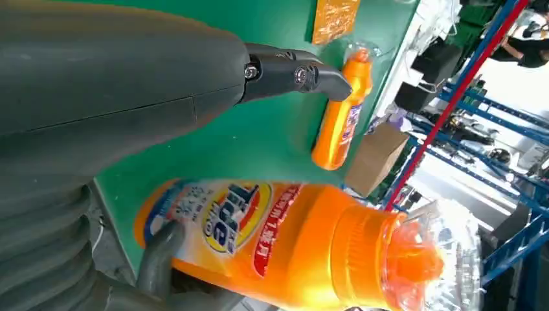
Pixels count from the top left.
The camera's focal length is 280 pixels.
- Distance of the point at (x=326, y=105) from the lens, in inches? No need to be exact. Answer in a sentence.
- The z-distance from the camera to the point at (x=326, y=105) is 25 in.
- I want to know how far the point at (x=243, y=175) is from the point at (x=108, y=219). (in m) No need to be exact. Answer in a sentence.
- The straight-line distance between the point at (x=243, y=175) and the point at (x=108, y=219) is 0.23 m.
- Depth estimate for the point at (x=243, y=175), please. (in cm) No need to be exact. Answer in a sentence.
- The distance from the camera to the point at (x=243, y=175) is 51 cm.
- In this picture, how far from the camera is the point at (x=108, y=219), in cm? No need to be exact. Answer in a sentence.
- Along the camera's viewing axis, the point at (x=108, y=219) is 33 cm out.
